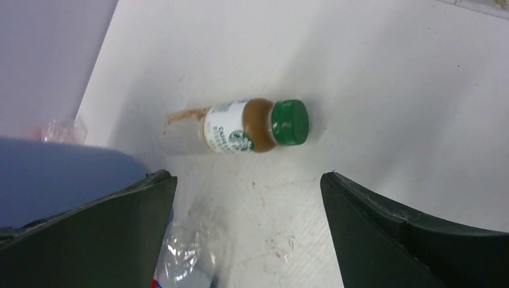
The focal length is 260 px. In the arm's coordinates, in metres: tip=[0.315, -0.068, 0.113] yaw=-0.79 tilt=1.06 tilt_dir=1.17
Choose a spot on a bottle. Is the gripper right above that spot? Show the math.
Bottle: at (251, 125)
Spot straight below the gripper: (317, 169)
Error right in the image: about -0.039 m
Error up in the image: about 0.039 m
Image right, in the arm's axes = (cos(yaw), sin(yaw)) = (cos(-0.79), sin(-0.79)) = (0.704, -0.710)
Image up, in the arm's axes = (-sin(yaw), cos(yaw)) = (0.710, 0.704)
Move = error right * image right + error up * image up = -0.039 * (0.704, -0.710) + 0.039 * (0.710, 0.704) = (0.000, 0.055) m
New position = tip + move = (0.315, -0.068) + (0.000, 0.055) = (0.315, -0.013) m
Length of the move = sqrt(0.000^2 + 0.055^2) = 0.055 m
Lined up (within 0.02 m)? 0.055 >= 0.02, so no
